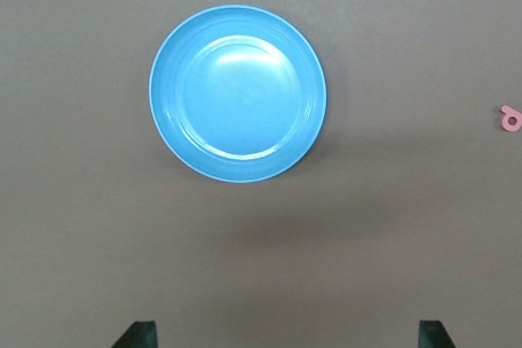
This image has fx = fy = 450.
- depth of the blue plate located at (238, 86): 51.4 centimetres
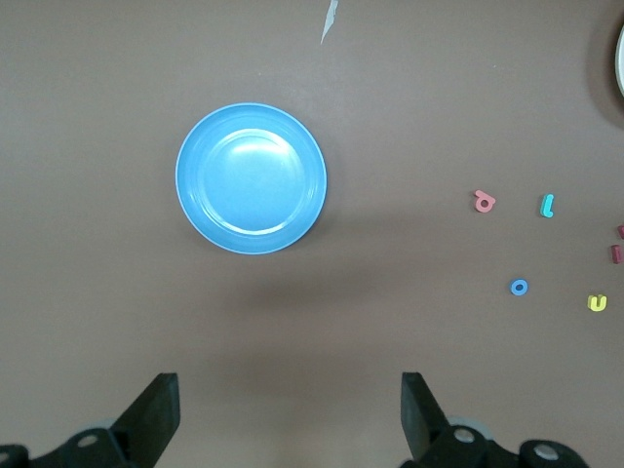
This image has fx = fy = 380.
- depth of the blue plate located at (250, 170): 51.3 centimetres
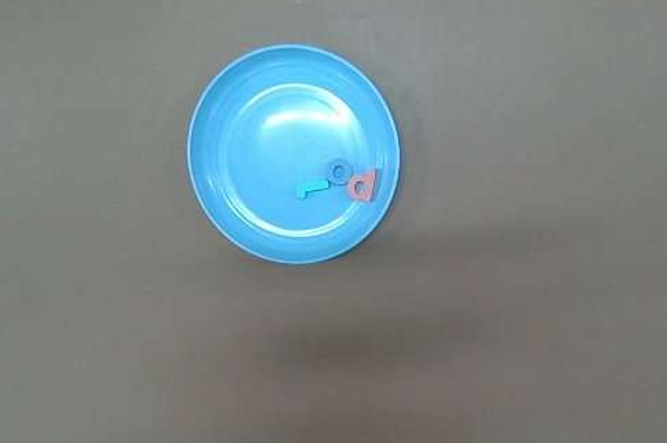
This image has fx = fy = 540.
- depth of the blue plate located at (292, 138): 51.0 centimetres
